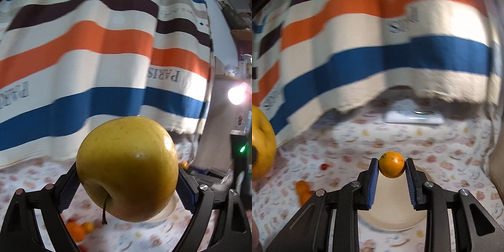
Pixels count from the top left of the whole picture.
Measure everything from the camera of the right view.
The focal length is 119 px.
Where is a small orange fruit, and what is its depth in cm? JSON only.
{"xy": [391, 164], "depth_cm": 11.0}
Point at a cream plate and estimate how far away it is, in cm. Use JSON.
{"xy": [392, 215], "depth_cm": 21.1}
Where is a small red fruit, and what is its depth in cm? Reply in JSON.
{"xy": [324, 166], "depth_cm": 34.3}
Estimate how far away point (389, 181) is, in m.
0.293
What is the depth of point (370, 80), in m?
0.219
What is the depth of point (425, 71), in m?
0.183
